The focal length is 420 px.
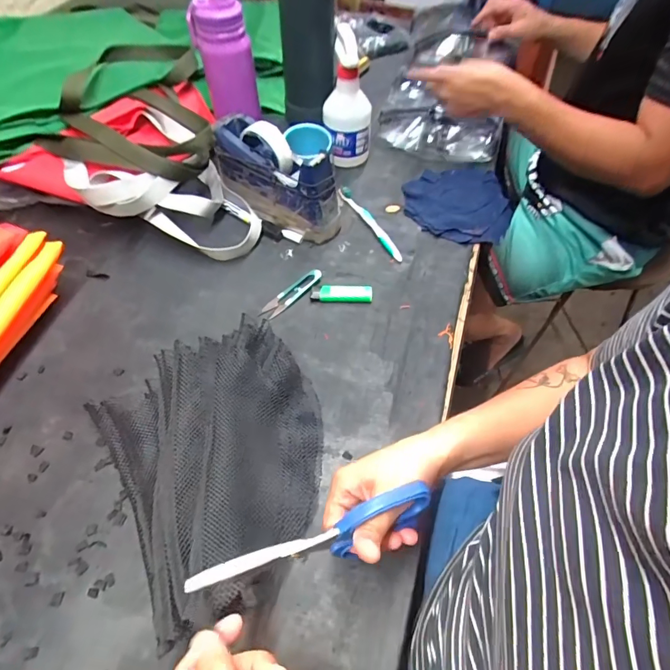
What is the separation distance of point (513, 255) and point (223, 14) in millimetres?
667

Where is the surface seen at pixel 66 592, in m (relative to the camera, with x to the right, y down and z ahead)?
(-0.236, 0.226, 0.370)

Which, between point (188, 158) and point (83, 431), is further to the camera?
point (188, 158)

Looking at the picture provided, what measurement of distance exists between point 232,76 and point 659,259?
899 millimetres

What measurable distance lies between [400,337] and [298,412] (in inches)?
6.31

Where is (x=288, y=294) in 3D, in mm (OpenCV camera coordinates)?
(-63, -54, 566)

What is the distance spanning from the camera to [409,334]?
52.9 centimetres

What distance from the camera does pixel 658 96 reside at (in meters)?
0.578

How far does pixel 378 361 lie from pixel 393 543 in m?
0.225

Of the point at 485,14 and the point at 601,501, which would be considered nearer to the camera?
the point at 601,501

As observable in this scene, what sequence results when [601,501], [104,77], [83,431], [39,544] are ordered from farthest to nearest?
[104,77] > [83,431] > [39,544] > [601,501]

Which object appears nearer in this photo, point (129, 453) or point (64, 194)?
point (129, 453)

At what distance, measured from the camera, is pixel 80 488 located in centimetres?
42.2

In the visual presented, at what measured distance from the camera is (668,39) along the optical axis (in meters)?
0.563

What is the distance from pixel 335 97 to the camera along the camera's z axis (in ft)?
2.165

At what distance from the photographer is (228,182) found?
64.4 cm

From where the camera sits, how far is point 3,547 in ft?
1.280

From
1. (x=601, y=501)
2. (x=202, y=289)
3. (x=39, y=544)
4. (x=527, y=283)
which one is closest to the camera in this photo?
(x=601, y=501)

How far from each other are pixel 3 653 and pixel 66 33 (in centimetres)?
95.0

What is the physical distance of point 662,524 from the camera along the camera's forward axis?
17.9 centimetres

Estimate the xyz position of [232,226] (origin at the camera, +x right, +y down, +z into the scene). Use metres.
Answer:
(-0.157, -0.167, 0.645)

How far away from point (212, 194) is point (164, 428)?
423mm

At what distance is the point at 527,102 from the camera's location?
0.641m
